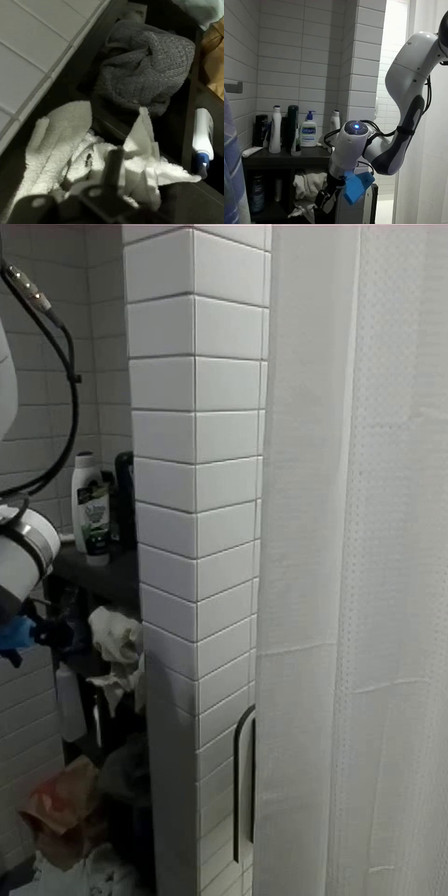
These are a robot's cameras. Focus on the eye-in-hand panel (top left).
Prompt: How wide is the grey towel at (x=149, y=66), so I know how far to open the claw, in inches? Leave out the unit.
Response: 5.6

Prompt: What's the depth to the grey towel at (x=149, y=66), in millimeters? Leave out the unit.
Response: 524

